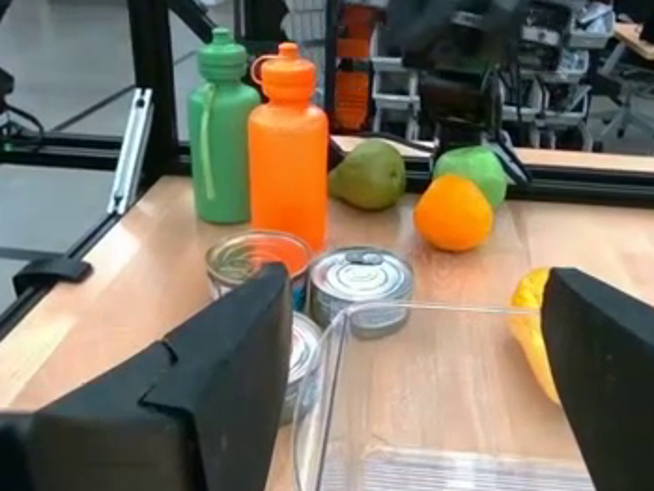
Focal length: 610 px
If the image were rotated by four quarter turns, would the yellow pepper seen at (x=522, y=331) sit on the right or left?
Right
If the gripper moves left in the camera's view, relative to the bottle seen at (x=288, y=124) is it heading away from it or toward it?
Toward it
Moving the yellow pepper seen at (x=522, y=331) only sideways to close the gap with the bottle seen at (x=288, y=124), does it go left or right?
Left
